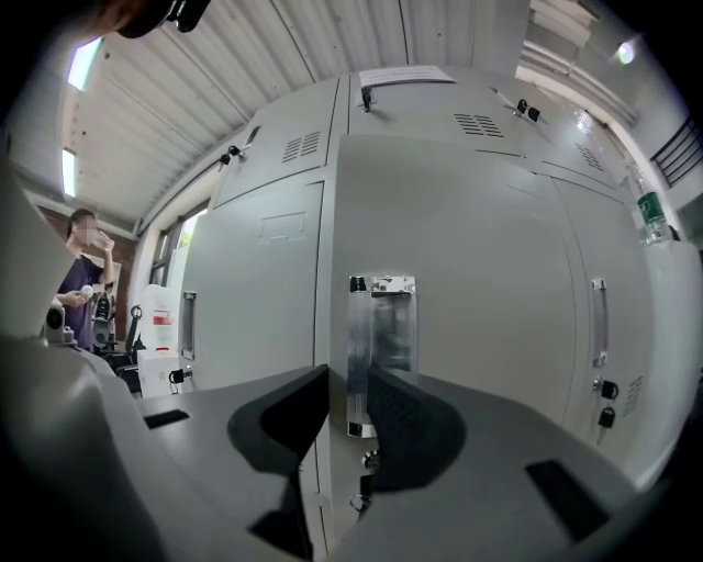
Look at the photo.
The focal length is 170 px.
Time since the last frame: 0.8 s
At what distance from the camera does point (224,246) appear? No need to be exact. Tell me briefly.
Answer:
Estimated at 215 millimeters.
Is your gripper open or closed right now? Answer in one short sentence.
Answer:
My gripper is open, with a gap between its fingers.
When you look at this photo, can you tell me which of the two, point (390,213) or the chrome recessed pull handle at (379,340), is positioned farther away from the camera that took it? Tell me briefly.
Answer:
Point (390,213), by depth.
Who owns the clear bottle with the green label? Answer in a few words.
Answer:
I can't tell from the photo.
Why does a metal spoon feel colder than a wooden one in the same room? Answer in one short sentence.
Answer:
Metal conducts heat away from your skin faster than wood does.
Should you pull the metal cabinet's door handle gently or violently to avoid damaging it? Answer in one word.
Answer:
Gently
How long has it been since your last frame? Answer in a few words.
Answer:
0.8 seconds
